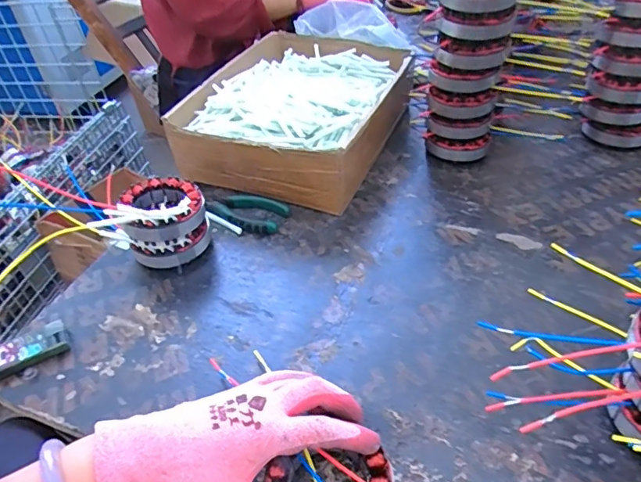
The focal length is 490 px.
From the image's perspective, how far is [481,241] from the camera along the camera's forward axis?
0.547 m

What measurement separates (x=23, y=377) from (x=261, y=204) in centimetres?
30.3

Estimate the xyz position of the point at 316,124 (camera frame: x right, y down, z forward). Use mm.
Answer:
(-5, -137, 582)

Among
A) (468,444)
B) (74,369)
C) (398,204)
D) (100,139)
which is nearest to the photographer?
(468,444)

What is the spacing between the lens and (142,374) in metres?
0.442

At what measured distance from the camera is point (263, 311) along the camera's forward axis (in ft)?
1.594

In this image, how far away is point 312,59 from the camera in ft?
2.532

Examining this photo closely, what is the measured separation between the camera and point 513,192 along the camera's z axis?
0.611 meters

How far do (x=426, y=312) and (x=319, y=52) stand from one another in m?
0.487

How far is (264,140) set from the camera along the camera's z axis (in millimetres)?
572

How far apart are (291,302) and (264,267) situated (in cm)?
5.8

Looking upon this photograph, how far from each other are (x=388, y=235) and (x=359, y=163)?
0.104 meters

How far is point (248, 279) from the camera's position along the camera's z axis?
0.517 meters

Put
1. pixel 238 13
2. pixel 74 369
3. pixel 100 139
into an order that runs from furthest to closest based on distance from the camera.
pixel 100 139, pixel 238 13, pixel 74 369

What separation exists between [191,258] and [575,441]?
39.2cm

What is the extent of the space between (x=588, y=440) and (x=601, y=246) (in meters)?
0.236

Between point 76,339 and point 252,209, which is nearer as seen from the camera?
point 76,339

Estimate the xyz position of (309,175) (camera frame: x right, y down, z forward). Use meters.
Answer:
(-0.013, -0.073, 0.553)

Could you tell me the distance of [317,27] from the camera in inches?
31.13

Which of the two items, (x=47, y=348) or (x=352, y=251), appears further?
(x=352, y=251)

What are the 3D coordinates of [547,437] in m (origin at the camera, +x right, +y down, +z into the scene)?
(0.174, 0.151, 0.377)

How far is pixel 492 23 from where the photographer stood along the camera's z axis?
54.3 cm
